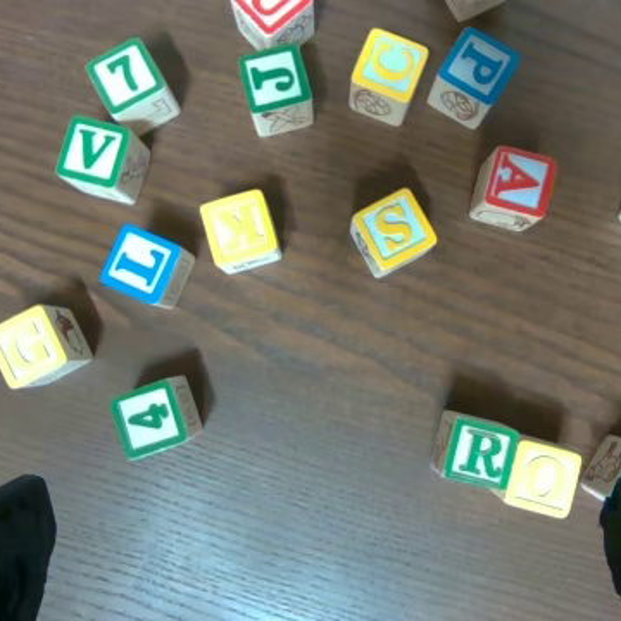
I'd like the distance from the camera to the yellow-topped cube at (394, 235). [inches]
10.2 in.

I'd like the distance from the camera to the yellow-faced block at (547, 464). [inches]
9.8 in.

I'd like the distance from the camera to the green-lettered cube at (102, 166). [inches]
10.3 in.

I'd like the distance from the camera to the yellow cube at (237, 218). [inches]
10.2 in.

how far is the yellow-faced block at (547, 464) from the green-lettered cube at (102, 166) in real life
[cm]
24.6 cm.

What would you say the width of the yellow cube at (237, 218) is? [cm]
3.0 cm.

